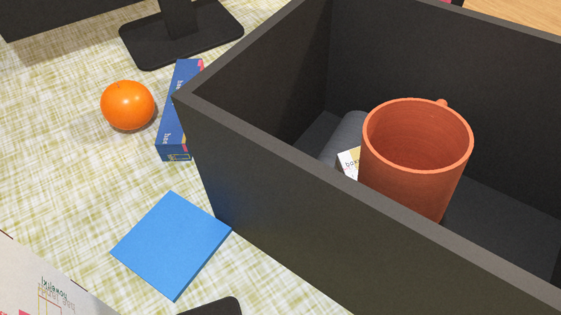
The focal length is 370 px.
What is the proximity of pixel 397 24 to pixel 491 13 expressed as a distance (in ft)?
6.491

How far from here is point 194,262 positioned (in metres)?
0.441

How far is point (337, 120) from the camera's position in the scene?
1.905ft

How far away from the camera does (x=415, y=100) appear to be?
1.023 ft

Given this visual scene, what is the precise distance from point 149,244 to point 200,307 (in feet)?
0.348

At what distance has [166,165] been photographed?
0.542 m

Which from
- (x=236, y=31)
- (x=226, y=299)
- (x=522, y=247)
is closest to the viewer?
(x=226, y=299)

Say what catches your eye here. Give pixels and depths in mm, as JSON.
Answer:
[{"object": "tile", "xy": [171, 244], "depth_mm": 456}, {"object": "mug", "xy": [416, 147], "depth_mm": 350}, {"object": "monitor", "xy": [134, 34], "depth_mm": 732}]

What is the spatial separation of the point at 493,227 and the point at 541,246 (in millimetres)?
55

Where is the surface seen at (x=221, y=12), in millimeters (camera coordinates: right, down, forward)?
(-122, -304, 770)

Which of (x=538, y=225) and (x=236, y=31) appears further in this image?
(x=236, y=31)

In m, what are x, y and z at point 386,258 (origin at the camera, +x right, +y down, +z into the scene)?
(0.079, 0.075, 0.273)

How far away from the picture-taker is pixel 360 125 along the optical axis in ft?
1.571

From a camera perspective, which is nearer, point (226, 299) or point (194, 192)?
point (226, 299)

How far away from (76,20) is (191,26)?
0.648 ft

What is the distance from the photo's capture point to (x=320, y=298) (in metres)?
0.418

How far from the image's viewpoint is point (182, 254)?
447 mm

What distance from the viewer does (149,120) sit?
59.9cm
